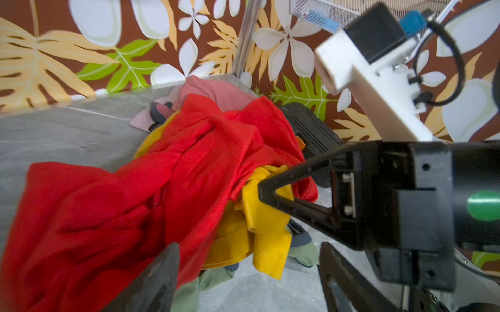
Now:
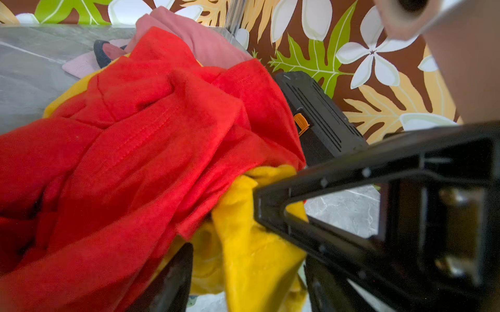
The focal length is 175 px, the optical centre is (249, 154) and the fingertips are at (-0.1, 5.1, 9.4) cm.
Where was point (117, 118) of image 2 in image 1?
[187, 147]
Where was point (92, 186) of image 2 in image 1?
[181, 185]
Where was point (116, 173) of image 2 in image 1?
[191, 176]
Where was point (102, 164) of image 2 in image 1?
[184, 173]
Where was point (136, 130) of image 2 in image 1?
[198, 151]
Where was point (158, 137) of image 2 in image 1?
[210, 154]
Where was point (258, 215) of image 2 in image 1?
[261, 197]
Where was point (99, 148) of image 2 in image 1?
[181, 164]
